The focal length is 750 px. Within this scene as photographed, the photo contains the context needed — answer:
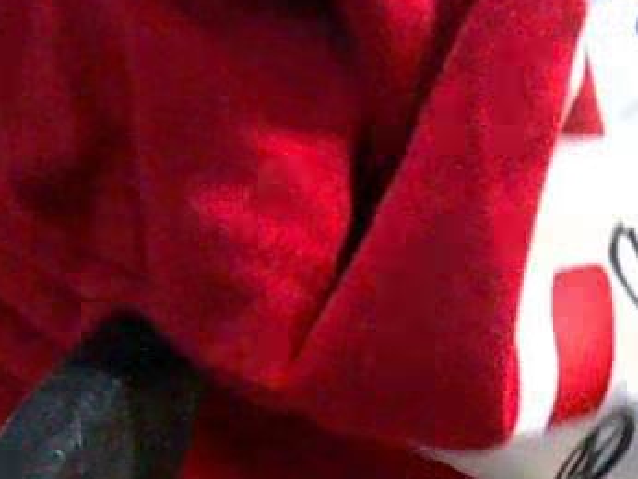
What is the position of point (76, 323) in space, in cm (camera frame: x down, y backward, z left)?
(1.2, -10.3, 3.3)

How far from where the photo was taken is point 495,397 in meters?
0.07

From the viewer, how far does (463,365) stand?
0.236 feet

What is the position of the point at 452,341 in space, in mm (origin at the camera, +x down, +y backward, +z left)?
(10, -72, -13)

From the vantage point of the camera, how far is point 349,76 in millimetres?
83

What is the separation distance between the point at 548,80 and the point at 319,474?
6.4 centimetres

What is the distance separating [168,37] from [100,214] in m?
0.02

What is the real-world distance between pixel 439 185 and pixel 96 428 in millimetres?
40

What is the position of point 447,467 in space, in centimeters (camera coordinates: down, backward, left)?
(3.3, -10.6, -1.9)

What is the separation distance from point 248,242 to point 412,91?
0.080 ft

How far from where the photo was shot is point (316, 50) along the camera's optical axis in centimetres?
8.3

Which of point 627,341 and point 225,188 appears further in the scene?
point 627,341

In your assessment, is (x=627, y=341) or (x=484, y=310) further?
(x=627, y=341)

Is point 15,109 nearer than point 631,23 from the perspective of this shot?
Yes

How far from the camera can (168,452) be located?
81 mm

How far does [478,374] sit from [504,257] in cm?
1.2

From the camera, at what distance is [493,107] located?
0.250ft

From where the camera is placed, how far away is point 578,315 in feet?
0.31

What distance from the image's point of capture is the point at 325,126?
0.263 ft

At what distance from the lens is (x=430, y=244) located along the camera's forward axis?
7.4 centimetres
